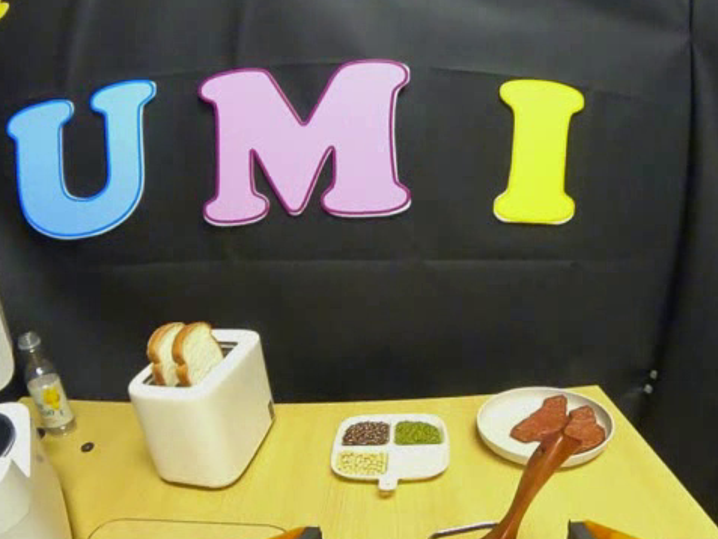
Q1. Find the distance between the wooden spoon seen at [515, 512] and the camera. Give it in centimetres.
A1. 31.3

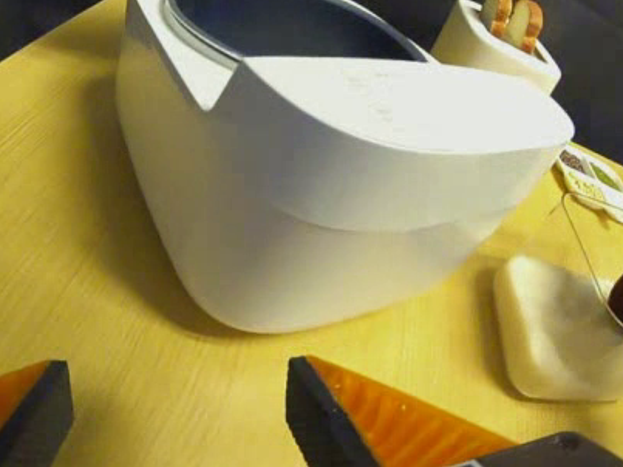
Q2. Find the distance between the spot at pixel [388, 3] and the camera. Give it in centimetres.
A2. 71.3

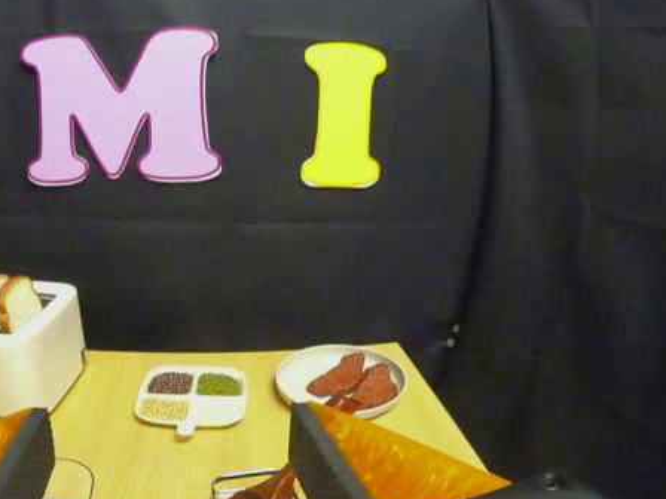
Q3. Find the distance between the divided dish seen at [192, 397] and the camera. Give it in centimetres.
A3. 63.4

